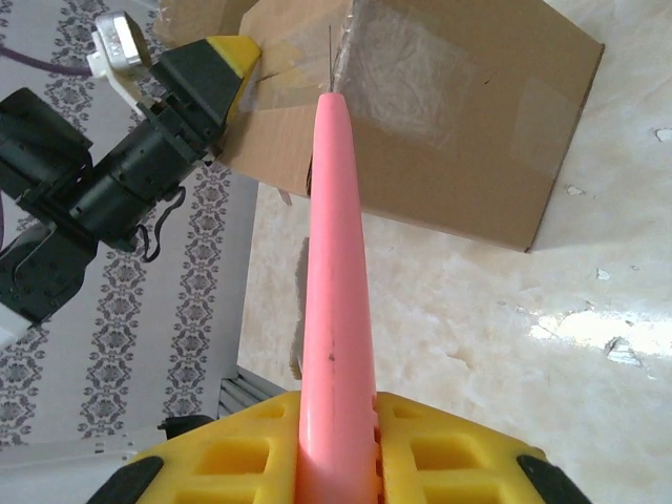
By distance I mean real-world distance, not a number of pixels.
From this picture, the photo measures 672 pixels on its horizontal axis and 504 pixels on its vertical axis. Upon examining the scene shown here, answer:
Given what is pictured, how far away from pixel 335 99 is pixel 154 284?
745 mm

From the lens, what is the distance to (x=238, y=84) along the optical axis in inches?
11.42

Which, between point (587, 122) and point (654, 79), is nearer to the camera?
point (654, 79)

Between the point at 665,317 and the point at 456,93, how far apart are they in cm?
15.1

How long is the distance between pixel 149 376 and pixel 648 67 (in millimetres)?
810

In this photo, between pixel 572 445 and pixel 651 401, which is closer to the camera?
pixel 651 401

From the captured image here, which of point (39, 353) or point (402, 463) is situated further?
point (39, 353)

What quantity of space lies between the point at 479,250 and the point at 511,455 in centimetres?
25.6

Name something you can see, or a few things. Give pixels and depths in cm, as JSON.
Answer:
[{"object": "knife", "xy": [336, 263], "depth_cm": 8.3}]

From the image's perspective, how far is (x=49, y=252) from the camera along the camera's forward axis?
1.061ft

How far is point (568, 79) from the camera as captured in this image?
241mm

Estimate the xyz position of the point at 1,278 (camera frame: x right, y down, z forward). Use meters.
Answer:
(-0.259, 0.017, 0.316)

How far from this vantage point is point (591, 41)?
0.24m

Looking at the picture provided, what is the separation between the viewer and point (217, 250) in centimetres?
83.8

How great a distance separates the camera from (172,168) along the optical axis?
0.34 metres

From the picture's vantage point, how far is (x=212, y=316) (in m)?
0.82

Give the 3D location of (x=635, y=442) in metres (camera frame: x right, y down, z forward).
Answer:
(0.149, 0.093, 0.204)

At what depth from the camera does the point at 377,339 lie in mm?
401
